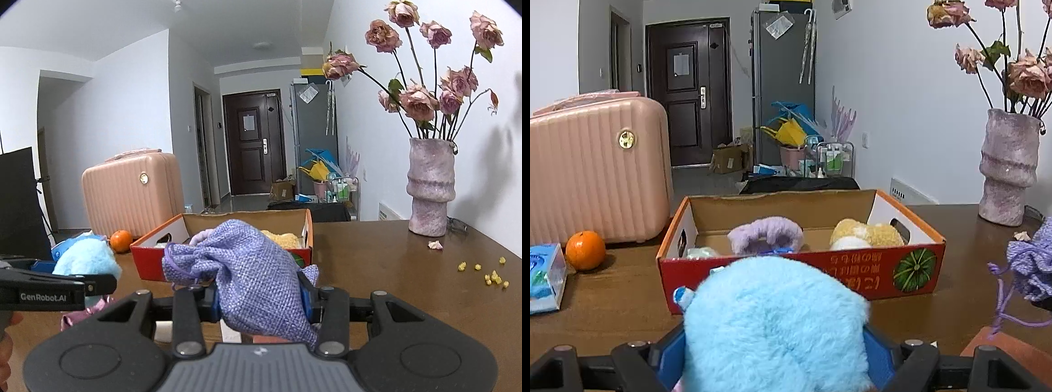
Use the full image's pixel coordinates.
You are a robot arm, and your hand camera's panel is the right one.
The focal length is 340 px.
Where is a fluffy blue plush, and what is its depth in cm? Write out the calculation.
Location: (779, 340)
Edge pixels: (685, 338), (864, 338)
Span in pixels = 864 − 685 = 179 px
Physical span ≈ 7.0 cm
Distance from the camera = focal length × physical span / span in pixels = 340 × 7.0 / 179 = 13.3 cm
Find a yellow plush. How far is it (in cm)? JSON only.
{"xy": [867, 233], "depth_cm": 43.2}
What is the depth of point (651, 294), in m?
0.402
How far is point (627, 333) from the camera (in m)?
0.330
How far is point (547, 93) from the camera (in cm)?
206.7
